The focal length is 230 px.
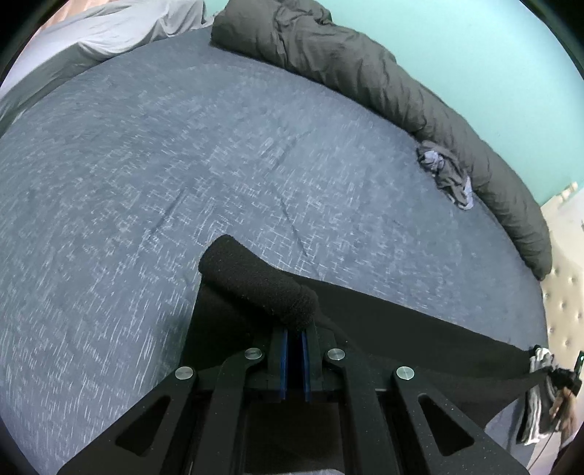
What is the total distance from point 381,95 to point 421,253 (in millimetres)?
408

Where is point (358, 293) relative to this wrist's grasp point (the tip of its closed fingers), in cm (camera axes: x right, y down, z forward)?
(6.8, 1.1, 9.0)

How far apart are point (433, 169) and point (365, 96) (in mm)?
250

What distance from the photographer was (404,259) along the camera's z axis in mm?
287

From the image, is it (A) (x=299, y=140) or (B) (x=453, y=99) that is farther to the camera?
(B) (x=453, y=99)

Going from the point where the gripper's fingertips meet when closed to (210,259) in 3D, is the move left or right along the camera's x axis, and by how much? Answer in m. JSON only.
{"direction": "left", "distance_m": 0.044}

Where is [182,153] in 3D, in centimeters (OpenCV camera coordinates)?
(-13.2, -11.6, 23.1)

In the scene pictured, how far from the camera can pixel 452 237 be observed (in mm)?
386

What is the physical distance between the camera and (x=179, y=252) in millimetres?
183

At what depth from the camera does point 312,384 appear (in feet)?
0.21

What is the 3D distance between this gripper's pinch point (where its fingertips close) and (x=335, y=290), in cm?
9.2

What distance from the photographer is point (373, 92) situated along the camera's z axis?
431 mm

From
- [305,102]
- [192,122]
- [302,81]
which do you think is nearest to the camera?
[192,122]

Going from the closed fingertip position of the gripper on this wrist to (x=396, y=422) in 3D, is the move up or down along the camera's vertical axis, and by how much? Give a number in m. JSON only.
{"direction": "down", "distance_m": 0.021}

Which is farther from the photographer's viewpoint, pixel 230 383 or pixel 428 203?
pixel 428 203

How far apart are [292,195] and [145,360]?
230mm

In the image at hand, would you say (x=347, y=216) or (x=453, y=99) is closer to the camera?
(x=347, y=216)

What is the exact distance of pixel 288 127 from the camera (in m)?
0.33

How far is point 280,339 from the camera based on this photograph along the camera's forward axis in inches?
3.37

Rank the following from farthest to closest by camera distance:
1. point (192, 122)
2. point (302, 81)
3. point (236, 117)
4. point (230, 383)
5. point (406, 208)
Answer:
point (302, 81) → point (406, 208) → point (236, 117) → point (192, 122) → point (230, 383)

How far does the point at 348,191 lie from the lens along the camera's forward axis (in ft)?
0.99

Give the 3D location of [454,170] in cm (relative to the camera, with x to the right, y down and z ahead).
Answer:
(41.4, -20.0, 43.5)

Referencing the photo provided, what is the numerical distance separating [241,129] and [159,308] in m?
0.26

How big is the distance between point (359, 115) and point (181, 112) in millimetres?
390

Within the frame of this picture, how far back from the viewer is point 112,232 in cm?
16.0

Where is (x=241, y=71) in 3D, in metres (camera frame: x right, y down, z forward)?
(-0.112, -0.391, 0.371)

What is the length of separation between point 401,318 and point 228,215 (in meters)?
0.22
